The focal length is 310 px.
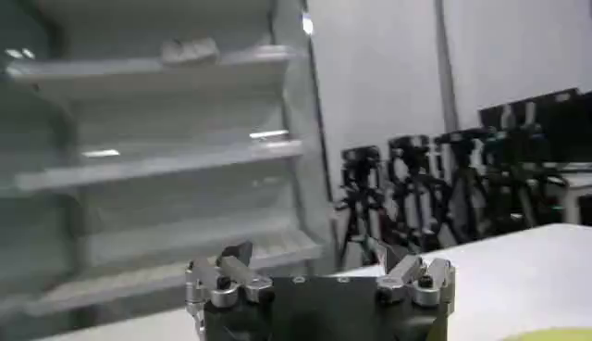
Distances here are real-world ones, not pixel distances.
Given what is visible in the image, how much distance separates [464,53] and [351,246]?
1.404 meters

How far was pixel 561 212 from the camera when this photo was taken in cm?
129.7

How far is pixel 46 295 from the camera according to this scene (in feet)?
3.051

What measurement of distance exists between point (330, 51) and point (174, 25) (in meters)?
0.794

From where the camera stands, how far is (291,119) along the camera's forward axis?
50.80 inches

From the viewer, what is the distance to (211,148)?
1364 mm

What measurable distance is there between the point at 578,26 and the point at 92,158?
2997mm

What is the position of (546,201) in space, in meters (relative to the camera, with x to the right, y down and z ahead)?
(1.072, 0.116, 1.302)

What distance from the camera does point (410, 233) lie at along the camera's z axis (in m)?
1.278

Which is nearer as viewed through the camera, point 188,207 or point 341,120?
point 188,207

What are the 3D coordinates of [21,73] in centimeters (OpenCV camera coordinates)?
(-81.6, -29.8, 90.0)

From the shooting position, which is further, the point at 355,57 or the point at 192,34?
the point at 355,57

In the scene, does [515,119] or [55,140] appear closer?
[55,140]

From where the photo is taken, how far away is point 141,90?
118.6cm

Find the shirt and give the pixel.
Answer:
(561, 335)

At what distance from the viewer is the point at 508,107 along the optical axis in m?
1.701

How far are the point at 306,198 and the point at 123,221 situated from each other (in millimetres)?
760

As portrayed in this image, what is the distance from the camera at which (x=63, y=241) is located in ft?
3.672
